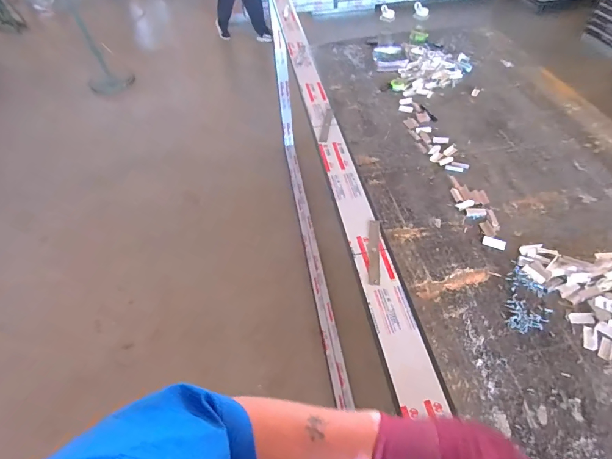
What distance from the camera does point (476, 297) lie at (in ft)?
3.238

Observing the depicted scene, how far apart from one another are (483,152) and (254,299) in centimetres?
130.2

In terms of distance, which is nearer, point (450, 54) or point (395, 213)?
point (395, 213)

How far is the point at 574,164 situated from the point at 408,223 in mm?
764

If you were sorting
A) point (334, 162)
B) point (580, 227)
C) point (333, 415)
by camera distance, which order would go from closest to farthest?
point (333, 415) → point (334, 162) → point (580, 227)

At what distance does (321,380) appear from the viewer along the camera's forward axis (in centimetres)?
150.3

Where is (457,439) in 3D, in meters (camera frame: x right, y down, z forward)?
(0.163, 0.225, 0.361)

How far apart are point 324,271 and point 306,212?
17.97 inches

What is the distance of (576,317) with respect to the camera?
3.020 feet

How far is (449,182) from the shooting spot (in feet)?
4.211

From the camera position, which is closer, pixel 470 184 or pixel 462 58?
pixel 470 184

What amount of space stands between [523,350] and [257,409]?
0.795m

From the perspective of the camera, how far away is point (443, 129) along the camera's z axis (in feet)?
4.905

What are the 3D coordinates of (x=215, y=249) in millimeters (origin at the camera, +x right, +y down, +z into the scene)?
(-538, 119, 2110)

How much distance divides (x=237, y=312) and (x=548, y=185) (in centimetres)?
149.3

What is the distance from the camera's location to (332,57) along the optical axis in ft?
6.866

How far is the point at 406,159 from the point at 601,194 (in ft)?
2.349

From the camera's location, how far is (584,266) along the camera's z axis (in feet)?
3.283

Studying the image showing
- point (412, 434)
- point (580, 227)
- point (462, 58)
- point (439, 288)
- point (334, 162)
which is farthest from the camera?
point (462, 58)

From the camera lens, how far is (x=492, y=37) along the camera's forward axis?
7.008 ft

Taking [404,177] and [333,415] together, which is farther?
[404,177]

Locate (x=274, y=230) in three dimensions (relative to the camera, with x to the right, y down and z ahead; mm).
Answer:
(-194, 6, 2227)

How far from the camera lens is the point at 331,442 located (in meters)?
0.385
